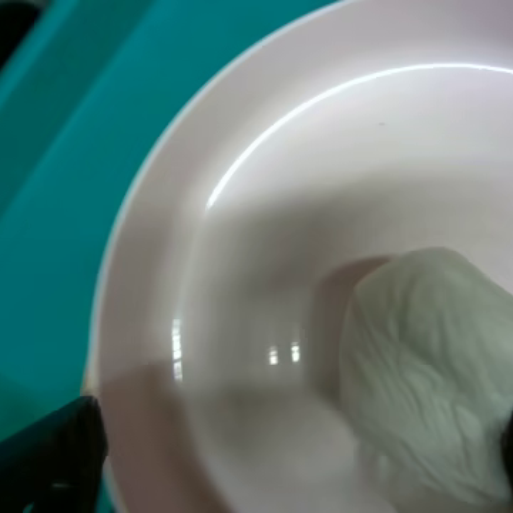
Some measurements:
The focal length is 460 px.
Operator: In gripper-forward terms, how far away is the plate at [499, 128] from the tips (cm)? Roughly is fine.
Robot: 6 centimeters
Operator: which way to nudge the arm for the plate, left or right
Robot: Right
